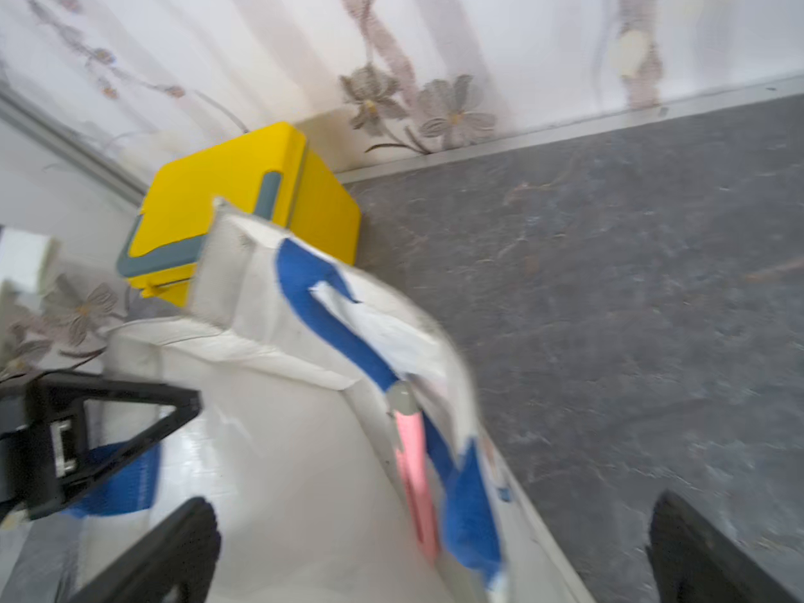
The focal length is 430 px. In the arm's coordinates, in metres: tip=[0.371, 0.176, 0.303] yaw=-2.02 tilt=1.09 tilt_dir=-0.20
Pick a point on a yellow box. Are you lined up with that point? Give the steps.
Yellow box: pixel (264, 169)
Spot straight below the gripper: (594, 562)
Error right in the picture ≈ -0.237 m
Error up in the picture ≈ 0.315 m
Picture right, in the arm's axes = (cos(yaw), sin(yaw)) = (cos(-2.02), sin(-2.02)) = (-0.434, -0.901)
Picture up, in the arm's axes = (-sin(yaw), cos(yaw)) = (0.901, -0.434)
Move = error right × picture right + error up × picture up = -0.237 × (-0.434, -0.901) + 0.315 × (0.901, -0.434) = (0.387, 0.077) m
New position = tip + move = (0.371, 0.176) + (0.387, 0.077) = (0.758, 0.253) m
Length of the move = √(0.387² + 0.077²) = 0.395 m
Lined up (within 0.02 m)? 0.395 ≥ 0.02, so no
